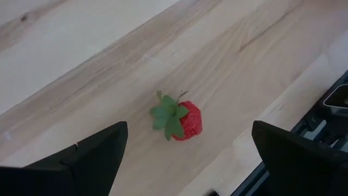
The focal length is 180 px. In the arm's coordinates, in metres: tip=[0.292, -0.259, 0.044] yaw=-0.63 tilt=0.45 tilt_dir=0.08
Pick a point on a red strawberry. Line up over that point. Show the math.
Red strawberry: pixel (183, 119)
Going straight down, the gripper lands at: (169, 118)
Error right in the image ~ 0.009 m
Error up in the image ~ -0.001 m
Image right, in the arm's axes = (cos(yaw), sin(yaw)) = (cos(-0.63), sin(-0.63)) = (0.808, -0.589)
Image up, in the arm's axes = (-sin(yaw), cos(yaw)) = (0.589, 0.808)
Move = error right * image right + error up * image up = 0.009 * (0.808, -0.589) + (-0.001) * (0.589, 0.808) = (0.007, -0.006) m
Goal = tip + move = (0.292, -0.259) + (0.007, -0.006) = (0.299, -0.265) m
Distance to move = sqrt(0.007**2 + (-0.006)**2) = 0.009 m
Lined up already (within 0.02 m)? 0.009 < 0.02, so yes
